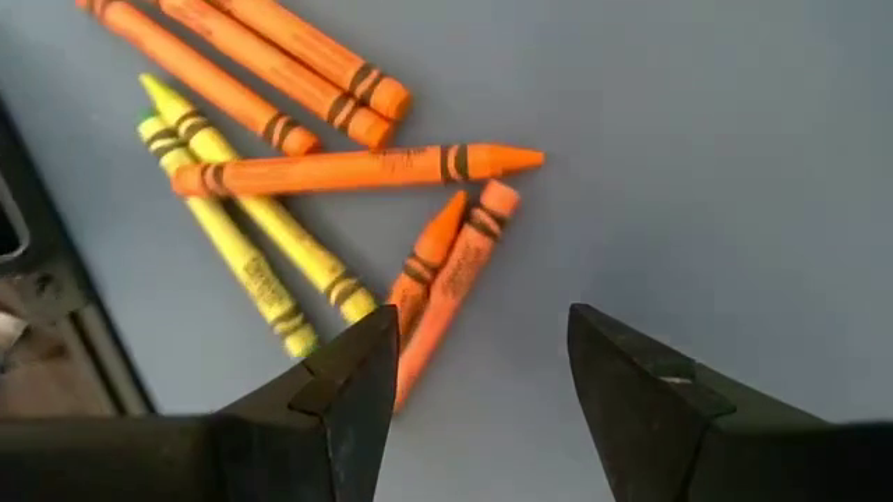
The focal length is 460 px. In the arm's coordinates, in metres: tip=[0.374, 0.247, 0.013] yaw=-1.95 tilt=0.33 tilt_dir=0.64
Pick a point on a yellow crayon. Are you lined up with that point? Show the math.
Yellow crayon: pixel (246, 262)
Spot straight below the gripper: (495, 313)
Gap right in the picture ~ -0.068 m
Gap up in the picture ~ 0.011 m
Picture right, in the arm's axes = (cos(yaw), sin(yaw)) = (cos(-1.95), sin(-1.95)) = (-0.370, -0.929)
Picture up, in the arm's axes = (-sin(yaw), cos(yaw)) = (0.929, -0.370)
Move = gap right * picture right + gap up * picture up = -0.068 * (-0.370, -0.929) + 0.011 * (0.929, -0.370) = (0.035, 0.059) m
New position = tip + move = (0.374, 0.247) + (0.035, 0.059) = (0.409, 0.306) m
Distance to move = sqrt(0.035**2 + 0.059**2) = 0.069 m
Lined up (within 0.02 m)? 0.069 >= 0.02, so no
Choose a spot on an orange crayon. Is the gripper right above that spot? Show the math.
Orange crayon: pixel (451, 162)
Spot straight below the gripper: (495, 313)
Gap right in the picture ~ -0.010 m
Gap up in the picture ~ 0.038 m
Picture right, in the arm's axes = (cos(yaw), sin(yaw)) = (cos(-1.95), sin(-1.95)) = (-0.370, -0.929)
Picture up, in the arm's axes = (-sin(yaw), cos(yaw)) = (0.929, -0.370)
Move = gap right * picture right + gap up * picture up = -0.010 * (-0.370, -0.929) + 0.038 * (0.929, -0.370) = (0.039, -0.005) m
New position = tip + move = (0.374, 0.247) + (0.039, -0.005) = (0.413, 0.242) m
Distance to move = sqrt(0.039**2 + (-0.005)**2) = 0.039 m
Lined up (within 0.02 m)? 0.039 >= 0.02, so no
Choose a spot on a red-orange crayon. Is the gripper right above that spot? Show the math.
Red-orange crayon: pixel (489, 216)
Spot straight below the gripper: (495, 313)
Gap right in the picture ~ -0.001 m
Gap up in the picture ~ 0.025 m
Picture right, in the arm's axes = (cos(yaw), sin(yaw)) = (cos(-1.95), sin(-1.95)) = (-0.370, -0.929)
Picture up, in the arm's axes = (-sin(yaw), cos(yaw)) = (0.929, -0.370)
Move = gap right * picture right + gap up * picture up = -0.001 * (-0.370, -0.929) + 0.025 * (0.929, -0.370) = (0.024, -0.008) m
New position = tip + move = (0.374, 0.247) + (0.024, -0.008) = (0.398, 0.239) m
Distance to move = sqrt(0.024**2 + (-0.008)**2) = 0.025 m
Lined up (within 0.02 m)? 0.025 >= 0.02, so no
